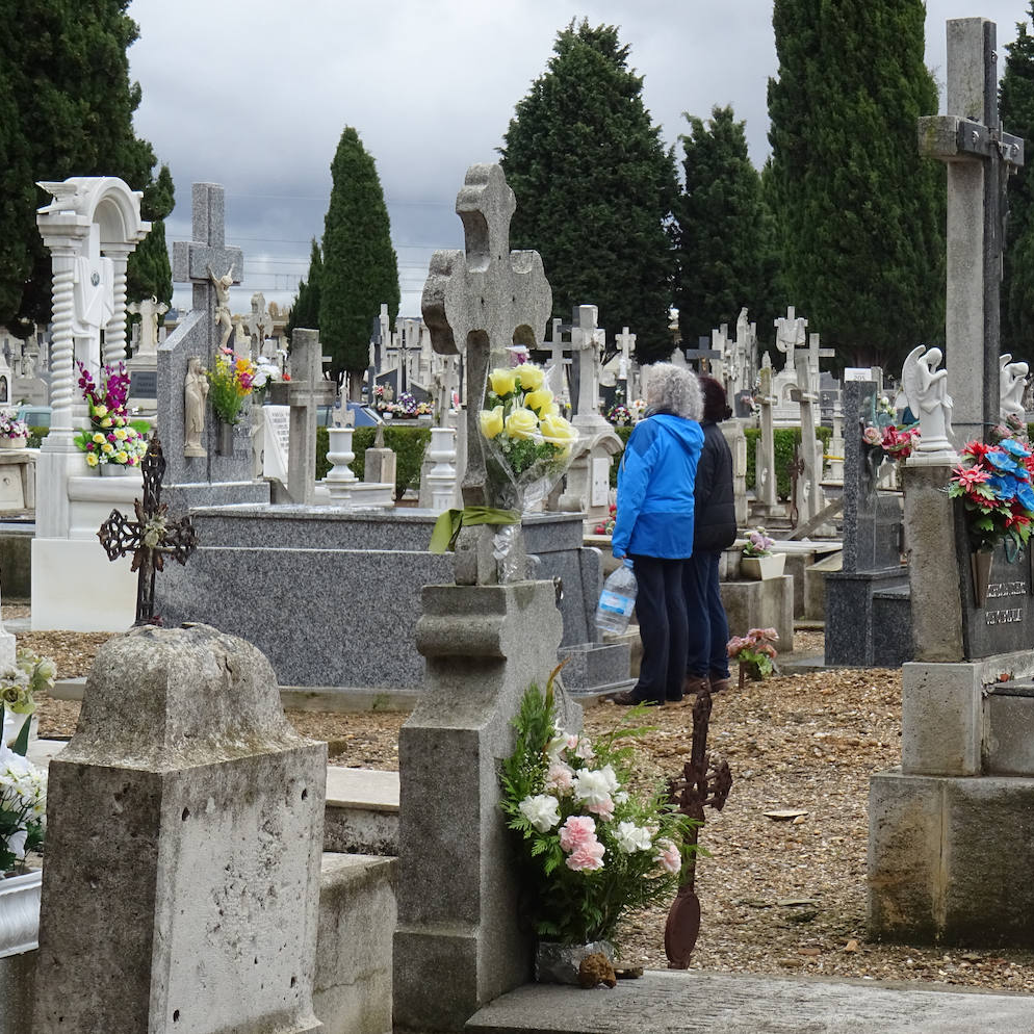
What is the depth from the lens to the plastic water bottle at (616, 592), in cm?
958.6
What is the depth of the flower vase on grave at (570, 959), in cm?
434.8
